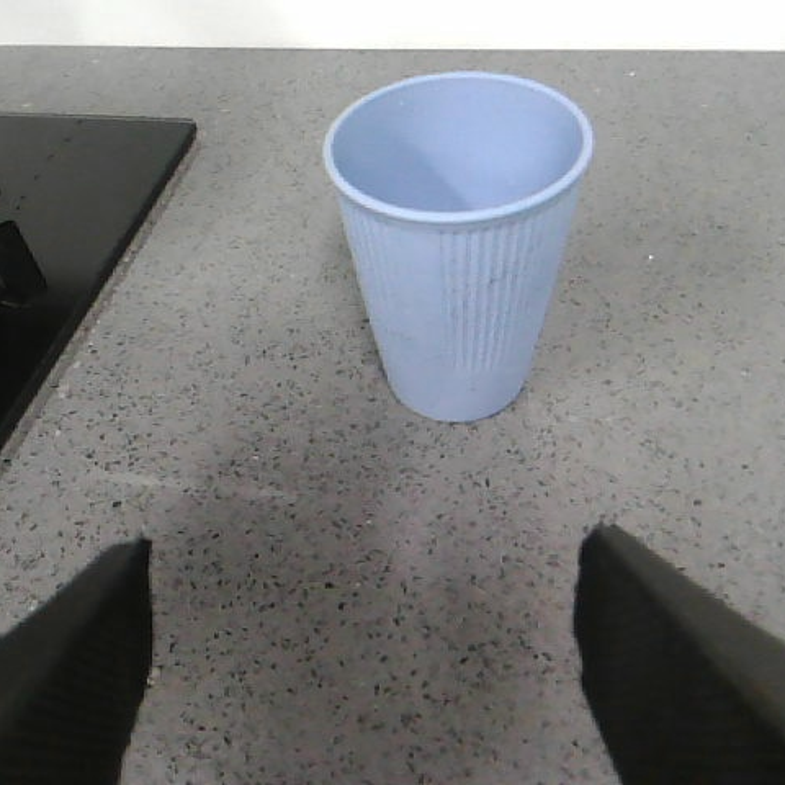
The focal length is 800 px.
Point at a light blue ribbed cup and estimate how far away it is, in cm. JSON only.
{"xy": [462, 246], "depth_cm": 22.9}
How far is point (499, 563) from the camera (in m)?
0.267
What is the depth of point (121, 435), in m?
0.319
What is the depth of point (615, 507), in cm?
27.8
